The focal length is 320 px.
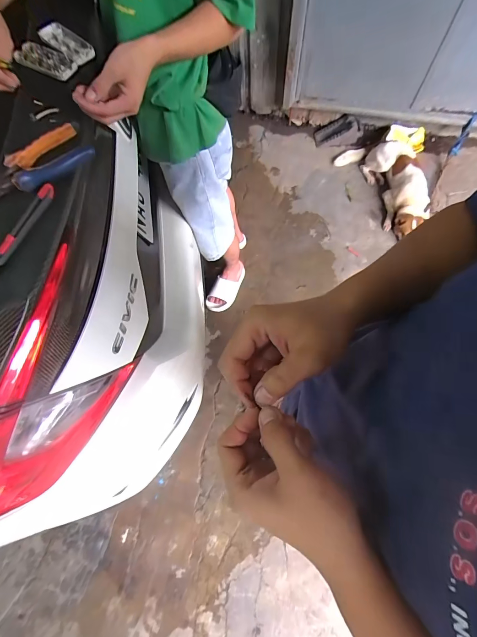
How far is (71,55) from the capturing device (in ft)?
1.757

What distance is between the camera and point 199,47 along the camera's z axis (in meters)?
0.559

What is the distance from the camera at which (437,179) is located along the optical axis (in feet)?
5.927

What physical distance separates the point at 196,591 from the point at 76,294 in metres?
1.149

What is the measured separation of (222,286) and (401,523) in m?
1.298

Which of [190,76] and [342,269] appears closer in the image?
[190,76]

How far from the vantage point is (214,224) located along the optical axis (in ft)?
3.426

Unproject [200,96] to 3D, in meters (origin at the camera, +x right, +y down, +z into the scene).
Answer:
(-0.083, -0.490, 0.706)

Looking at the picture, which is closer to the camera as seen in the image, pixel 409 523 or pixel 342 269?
pixel 409 523

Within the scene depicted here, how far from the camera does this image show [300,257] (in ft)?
5.338

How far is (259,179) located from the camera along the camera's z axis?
5.948ft

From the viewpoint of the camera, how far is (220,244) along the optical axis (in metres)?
1.142

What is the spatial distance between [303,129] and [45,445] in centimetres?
209.4

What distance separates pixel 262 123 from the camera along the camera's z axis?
6.672ft

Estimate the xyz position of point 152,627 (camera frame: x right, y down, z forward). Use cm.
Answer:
(-29.7, 106.7, 110.6)

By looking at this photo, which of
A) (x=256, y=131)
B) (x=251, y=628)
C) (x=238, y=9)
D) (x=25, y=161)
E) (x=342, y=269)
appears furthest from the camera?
(x=256, y=131)

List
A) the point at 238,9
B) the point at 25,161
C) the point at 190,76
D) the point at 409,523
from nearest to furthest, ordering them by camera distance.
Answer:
the point at 409,523 < the point at 25,161 < the point at 238,9 < the point at 190,76

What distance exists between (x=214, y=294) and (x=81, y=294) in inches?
32.82

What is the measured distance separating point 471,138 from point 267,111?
1209 mm

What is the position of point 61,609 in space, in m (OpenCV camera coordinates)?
(-0.625, 1.027, 1.128)

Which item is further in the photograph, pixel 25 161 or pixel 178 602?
pixel 178 602

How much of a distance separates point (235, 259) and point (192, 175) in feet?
1.722

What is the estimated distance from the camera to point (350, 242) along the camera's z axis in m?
1.653
